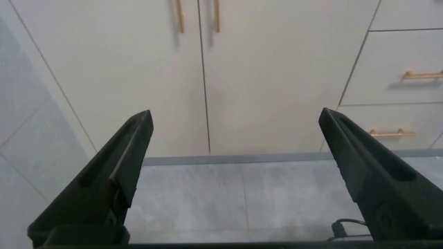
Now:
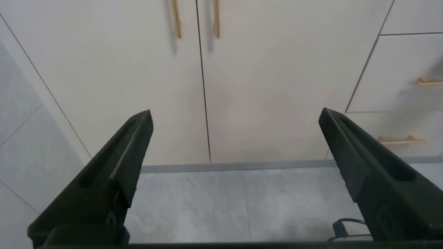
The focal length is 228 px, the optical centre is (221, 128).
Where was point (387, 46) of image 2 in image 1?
[377, 42]
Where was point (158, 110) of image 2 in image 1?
[161, 103]
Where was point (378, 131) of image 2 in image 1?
[369, 124]
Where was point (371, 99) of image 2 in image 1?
[363, 93]
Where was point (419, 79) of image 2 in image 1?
[407, 73]
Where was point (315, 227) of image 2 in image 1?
[311, 217]
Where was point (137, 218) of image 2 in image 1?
[139, 208]
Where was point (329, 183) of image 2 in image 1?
[324, 176]
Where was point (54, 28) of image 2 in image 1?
[64, 23]
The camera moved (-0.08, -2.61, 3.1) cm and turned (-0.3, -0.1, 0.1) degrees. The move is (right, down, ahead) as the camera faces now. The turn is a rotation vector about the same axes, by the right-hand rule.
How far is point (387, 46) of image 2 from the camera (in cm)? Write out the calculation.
In image 1: (377, 42)
Lens distortion: small
Without the rotation = (377, 42) rotated by (0.3, 0.1, -0.1) degrees = (378, 40)
Shift in x = 378 - 387 = -9 px, too small to triangulate
Estimated depth ≈ 51.4 cm
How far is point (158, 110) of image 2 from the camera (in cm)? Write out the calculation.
In image 1: (161, 103)
Lens distortion: small
Without the rotation = (161, 103) rotated by (0.3, 0.1, -0.1) degrees = (161, 102)
Shift in y = 102 - 110 = -8 px, too small to triangulate
Estimated depth ≈ 62.6 cm
